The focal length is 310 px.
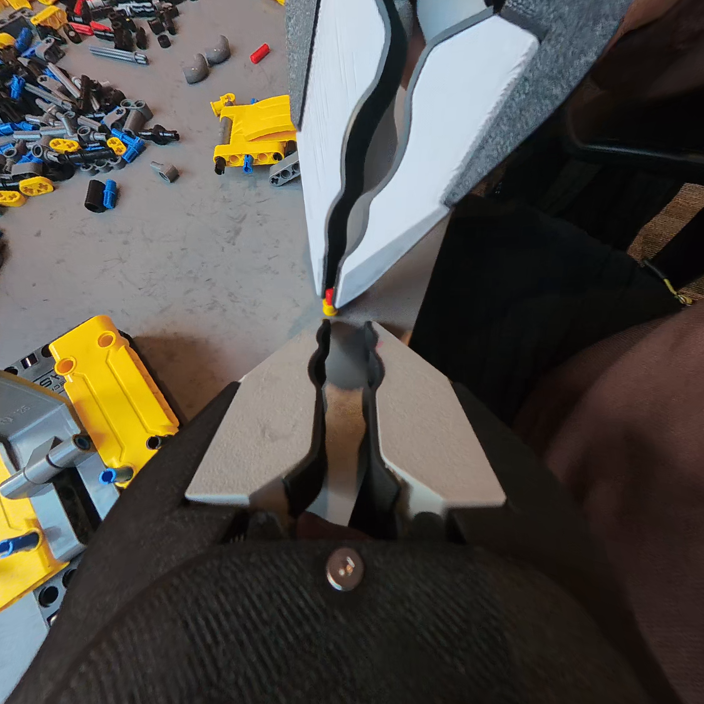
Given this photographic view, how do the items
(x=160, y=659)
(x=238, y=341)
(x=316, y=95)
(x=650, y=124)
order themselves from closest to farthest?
(x=160, y=659) < (x=316, y=95) < (x=238, y=341) < (x=650, y=124)

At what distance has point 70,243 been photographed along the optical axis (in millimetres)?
168

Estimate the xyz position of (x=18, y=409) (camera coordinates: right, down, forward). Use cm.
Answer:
(-11.0, 1.9, 10.1)

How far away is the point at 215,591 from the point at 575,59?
0.130 meters

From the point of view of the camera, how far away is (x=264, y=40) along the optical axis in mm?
219

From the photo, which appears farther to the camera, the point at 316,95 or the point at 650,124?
the point at 650,124

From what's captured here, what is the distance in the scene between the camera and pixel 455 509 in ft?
0.206

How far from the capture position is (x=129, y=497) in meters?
0.063

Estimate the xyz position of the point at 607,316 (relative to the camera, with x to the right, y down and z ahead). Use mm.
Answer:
(200, -28, 246)

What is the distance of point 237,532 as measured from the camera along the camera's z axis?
2.40 inches

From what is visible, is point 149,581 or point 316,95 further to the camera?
point 316,95

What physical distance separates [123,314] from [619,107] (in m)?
0.316

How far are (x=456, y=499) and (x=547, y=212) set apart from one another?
752 millimetres

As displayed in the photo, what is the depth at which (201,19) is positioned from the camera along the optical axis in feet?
0.739

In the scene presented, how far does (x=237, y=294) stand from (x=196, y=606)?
13.8 cm

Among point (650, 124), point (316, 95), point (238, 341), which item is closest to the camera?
point (316, 95)

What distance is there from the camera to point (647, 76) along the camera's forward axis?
16.6cm

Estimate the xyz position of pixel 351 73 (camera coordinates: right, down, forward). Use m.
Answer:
(0.000, -0.086, 0.095)

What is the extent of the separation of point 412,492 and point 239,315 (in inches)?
4.89

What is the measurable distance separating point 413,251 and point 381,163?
46 millimetres

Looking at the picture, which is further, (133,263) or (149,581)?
(133,263)

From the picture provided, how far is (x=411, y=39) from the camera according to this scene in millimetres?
110

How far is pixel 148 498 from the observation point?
0.207 feet
